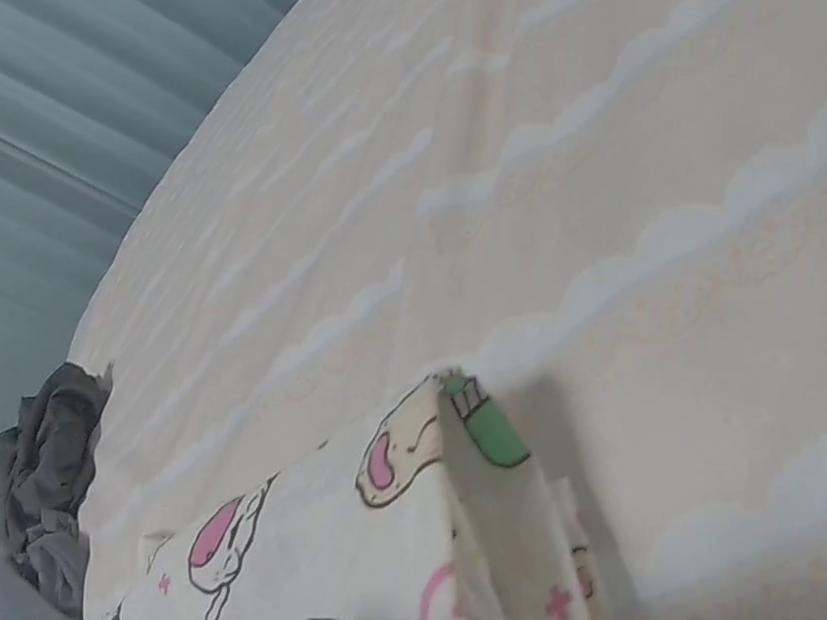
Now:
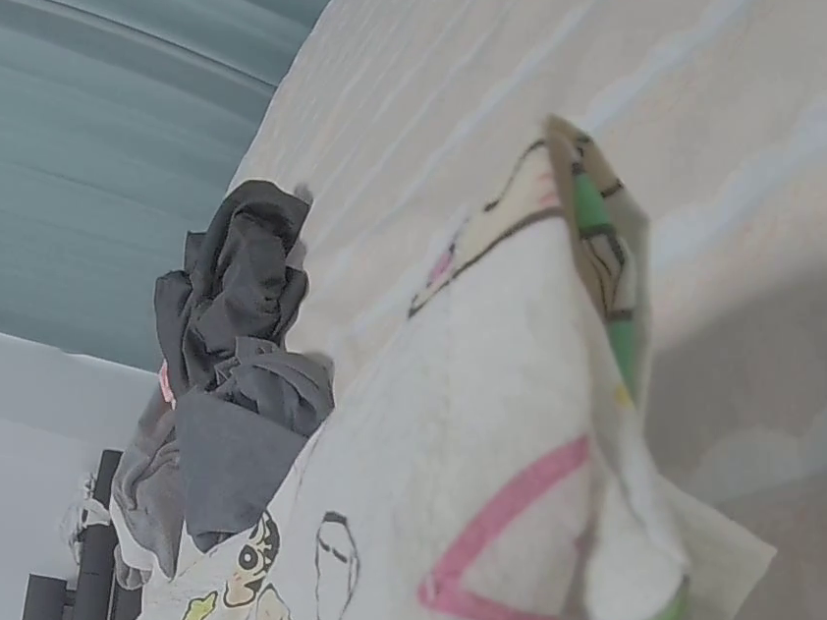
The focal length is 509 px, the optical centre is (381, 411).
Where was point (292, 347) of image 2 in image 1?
[80, 525]
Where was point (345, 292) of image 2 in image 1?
[107, 494]
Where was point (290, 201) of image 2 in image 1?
[94, 388]
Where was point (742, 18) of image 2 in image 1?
[231, 438]
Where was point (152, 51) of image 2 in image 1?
[26, 165]
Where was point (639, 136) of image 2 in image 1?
[186, 496]
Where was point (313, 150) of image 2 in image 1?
[121, 333]
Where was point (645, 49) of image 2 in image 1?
[206, 429]
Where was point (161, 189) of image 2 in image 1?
[29, 288]
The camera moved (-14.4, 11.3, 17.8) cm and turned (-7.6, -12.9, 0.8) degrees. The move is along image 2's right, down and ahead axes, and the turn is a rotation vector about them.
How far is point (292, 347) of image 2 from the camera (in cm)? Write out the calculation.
Same point in image 1: (80, 525)
Lens distortion: too large to triangulate
Estimated depth: about 44.1 cm
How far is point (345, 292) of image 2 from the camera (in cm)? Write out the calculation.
Same point in image 1: (107, 494)
Lens distortion: too large to triangulate
Estimated depth: about 36.3 cm
